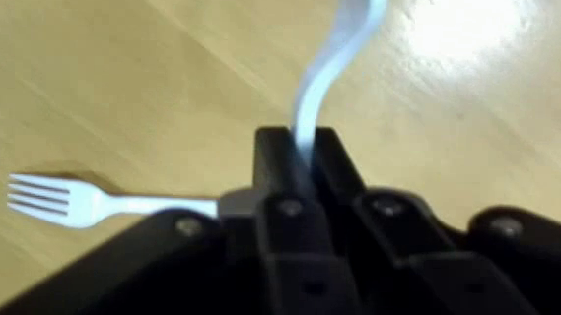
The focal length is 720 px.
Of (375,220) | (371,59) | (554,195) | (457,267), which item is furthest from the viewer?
(554,195)

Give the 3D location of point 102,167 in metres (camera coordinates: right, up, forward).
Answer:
(-0.097, -0.006, 0.388)

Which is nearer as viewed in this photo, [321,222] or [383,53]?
[321,222]

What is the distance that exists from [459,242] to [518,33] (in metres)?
0.34

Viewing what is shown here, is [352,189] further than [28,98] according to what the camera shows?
No

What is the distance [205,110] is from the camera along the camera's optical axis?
0.40 metres

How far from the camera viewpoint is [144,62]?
38.1 cm

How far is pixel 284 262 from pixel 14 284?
0.32 metres

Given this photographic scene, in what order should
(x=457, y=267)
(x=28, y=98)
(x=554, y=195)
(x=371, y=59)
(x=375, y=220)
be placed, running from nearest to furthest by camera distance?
(x=457, y=267) < (x=375, y=220) < (x=28, y=98) < (x=371, y=59) < (x=554, y=195)

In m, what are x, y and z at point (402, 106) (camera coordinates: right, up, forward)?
(0.069, 0.030, 0.433)

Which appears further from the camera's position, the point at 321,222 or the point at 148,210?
the point at 148,210

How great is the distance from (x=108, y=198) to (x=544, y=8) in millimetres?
271

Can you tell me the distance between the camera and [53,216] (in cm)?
38.1

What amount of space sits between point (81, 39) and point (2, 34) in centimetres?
4.1

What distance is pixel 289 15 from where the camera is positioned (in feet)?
1.31

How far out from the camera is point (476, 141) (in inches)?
17.79

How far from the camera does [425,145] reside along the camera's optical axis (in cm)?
44.4

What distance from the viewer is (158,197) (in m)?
0.40

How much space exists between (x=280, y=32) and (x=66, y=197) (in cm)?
14.7

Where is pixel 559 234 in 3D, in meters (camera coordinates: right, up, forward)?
(0.045, -0.012, 0.128)

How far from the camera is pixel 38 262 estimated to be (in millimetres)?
388

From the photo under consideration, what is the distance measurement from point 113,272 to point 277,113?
0.31 metres

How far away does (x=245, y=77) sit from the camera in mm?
399
